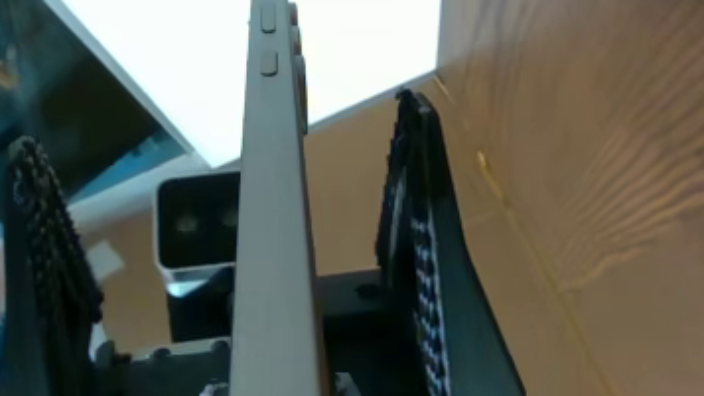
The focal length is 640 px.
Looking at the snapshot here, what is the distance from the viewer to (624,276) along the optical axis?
0.59m

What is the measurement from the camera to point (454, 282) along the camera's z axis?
0.15 m

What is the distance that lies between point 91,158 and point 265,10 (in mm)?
706

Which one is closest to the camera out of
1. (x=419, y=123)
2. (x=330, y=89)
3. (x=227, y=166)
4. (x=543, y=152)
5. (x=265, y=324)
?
(x=265, y=324)

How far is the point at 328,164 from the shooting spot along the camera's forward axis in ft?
2.93

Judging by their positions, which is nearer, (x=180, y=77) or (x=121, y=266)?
(x=180, y=77)

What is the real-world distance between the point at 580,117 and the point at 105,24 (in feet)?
1.38

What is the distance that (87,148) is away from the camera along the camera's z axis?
2.525ft

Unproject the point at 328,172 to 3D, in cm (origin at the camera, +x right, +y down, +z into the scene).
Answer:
(-3.5, -3.5, 89.1)

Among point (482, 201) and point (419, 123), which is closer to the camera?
point (419, 123)

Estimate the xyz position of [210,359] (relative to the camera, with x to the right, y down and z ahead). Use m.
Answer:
(-0.043, 0.049, 0.190)

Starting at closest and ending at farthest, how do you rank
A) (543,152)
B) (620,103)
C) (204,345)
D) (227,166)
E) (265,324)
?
(265,324)
(204,345)
(620,103)
(543,152)
(227,166)

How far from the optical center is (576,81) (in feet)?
1.68

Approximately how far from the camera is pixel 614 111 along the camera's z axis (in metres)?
0.48

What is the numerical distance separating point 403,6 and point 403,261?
59.1cm

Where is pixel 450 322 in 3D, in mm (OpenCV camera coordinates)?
(22, 28, 148)

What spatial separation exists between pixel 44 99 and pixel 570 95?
521 mm

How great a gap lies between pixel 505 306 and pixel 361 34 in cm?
37.3

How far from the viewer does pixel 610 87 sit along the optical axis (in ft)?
1.53

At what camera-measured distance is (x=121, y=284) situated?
32.87 inches

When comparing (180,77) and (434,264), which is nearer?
(434,264)

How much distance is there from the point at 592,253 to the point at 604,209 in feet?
0.27

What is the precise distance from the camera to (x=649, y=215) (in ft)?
1.62
